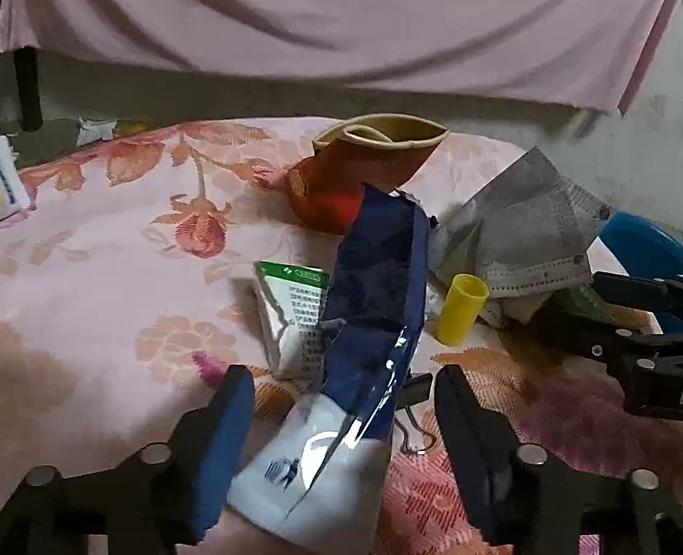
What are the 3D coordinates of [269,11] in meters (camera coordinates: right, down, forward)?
(-0.163, -0.600, 0.774)

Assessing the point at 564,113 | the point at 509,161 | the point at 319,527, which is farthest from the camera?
the point at 564,113

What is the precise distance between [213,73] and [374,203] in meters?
0.886

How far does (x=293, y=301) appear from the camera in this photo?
14.8cm

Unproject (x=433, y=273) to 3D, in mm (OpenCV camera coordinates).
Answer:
(47, -2, 208)

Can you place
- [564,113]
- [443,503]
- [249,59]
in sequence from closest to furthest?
[443,503]
[249,59]
[564,113]

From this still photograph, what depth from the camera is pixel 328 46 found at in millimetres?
862

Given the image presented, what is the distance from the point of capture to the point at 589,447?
0.469 feet

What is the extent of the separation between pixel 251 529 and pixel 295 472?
2.8 centimetres

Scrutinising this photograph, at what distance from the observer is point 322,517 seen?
93mm

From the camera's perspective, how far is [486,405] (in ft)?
0.493

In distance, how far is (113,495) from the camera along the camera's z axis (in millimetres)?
62

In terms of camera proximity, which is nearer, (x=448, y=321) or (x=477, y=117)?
(x=448, y=321)

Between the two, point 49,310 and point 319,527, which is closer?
point 319,527

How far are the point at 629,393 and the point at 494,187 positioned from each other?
11.6 centimetres

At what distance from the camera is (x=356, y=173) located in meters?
0.171

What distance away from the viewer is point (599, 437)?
147mm

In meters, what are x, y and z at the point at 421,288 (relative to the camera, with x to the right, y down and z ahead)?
(0.027, 0.004, 0.138)

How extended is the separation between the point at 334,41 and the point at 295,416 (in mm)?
961

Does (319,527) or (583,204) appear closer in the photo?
(319,527)

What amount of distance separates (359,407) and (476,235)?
0.383 ft

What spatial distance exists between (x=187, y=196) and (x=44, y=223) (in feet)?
0.253

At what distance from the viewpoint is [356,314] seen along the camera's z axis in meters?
0.131
